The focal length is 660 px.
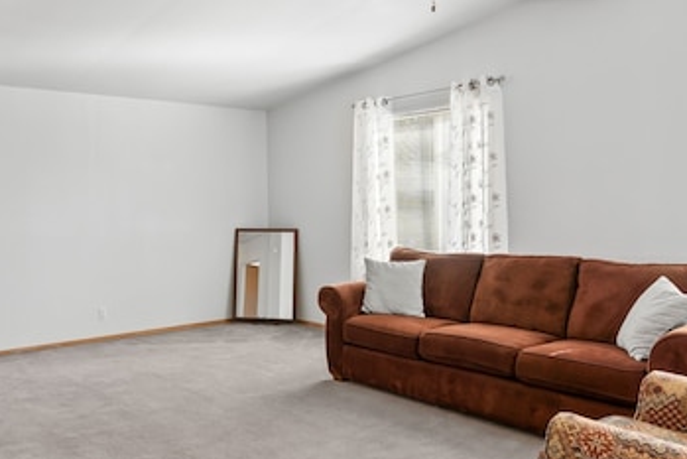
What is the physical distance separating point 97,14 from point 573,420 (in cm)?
362

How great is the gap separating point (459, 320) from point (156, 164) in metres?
3.30

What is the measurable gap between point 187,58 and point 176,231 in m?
1.95

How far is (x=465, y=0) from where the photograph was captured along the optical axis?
4944mm

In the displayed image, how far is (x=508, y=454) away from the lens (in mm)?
3472

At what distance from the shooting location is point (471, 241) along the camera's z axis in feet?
17.7

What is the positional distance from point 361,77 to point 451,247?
1.87 metres

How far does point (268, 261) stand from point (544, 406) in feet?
12.1

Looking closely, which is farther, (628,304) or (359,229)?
(359,229)

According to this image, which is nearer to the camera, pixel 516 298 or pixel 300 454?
pixel 300 454

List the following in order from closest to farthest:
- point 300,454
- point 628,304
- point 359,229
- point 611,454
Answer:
point 611,454, point 300,454, point 628,304, point 359,229

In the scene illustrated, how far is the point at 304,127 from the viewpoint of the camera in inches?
271

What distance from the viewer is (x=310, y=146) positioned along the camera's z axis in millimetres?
6828

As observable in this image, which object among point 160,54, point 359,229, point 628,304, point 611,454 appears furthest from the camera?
point 359,229

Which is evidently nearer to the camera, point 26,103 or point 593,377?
point 593,377

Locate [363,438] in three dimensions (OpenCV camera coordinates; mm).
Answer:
(86, 1099, 3596)

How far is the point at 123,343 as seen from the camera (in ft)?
18.9

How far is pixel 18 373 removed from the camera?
466 centimetres

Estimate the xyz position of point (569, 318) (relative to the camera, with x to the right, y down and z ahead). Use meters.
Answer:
(1.32, 0.53, 4.27)

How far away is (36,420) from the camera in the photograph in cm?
365

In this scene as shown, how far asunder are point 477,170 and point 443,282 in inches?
39.3

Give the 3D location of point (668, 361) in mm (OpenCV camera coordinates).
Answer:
(1419, 586, 3276)

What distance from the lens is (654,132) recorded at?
15.1ft
